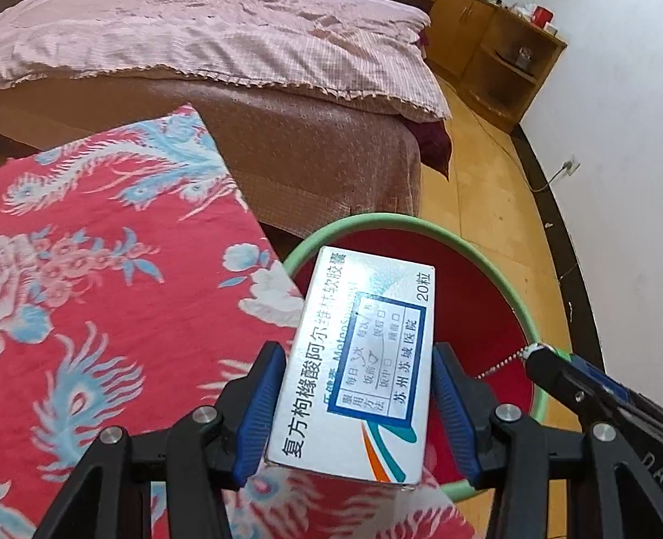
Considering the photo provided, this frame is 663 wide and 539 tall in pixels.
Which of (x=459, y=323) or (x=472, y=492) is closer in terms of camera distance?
(x=472, y=492)

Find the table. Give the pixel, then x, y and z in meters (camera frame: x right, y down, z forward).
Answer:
(90, 316), at (-0.149, 0.029, 0.168)

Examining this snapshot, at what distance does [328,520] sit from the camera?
135 millimetres

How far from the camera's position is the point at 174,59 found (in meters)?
0.565

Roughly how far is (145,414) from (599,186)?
154.5 cm

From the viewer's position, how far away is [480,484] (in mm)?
64

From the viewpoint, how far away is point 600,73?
104.9 cm

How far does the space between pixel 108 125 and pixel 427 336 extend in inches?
33.50

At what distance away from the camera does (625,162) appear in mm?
881

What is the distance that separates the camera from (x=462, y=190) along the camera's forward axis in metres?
1.355

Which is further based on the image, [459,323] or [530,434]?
[459,323]

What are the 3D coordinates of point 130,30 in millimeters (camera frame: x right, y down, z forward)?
(-537, -602, 588)

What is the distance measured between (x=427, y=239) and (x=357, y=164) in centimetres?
36.5

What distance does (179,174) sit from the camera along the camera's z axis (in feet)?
0.833

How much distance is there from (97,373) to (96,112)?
0.774 meters

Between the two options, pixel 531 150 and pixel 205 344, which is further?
pixel 531 150

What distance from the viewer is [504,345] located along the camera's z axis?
295 millimetres

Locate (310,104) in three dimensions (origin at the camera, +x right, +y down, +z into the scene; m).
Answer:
(-0.044, -0.310, 0.582)
